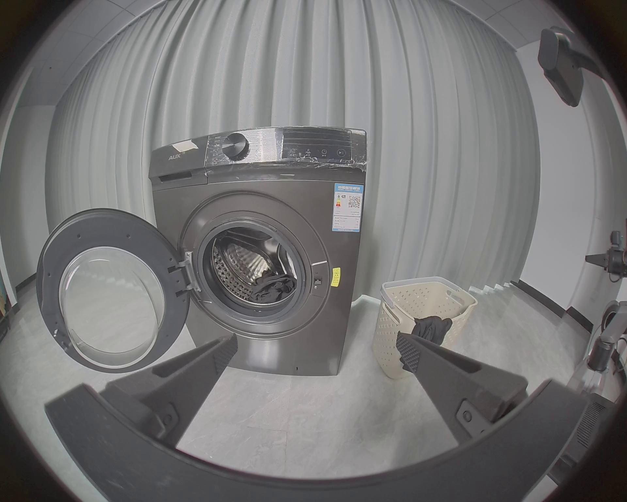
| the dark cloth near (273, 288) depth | 61 cm |
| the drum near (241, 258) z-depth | 73 cm |
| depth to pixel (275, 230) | 41 cm |
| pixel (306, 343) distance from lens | 52 cm |
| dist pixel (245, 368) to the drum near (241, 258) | 48 cm |
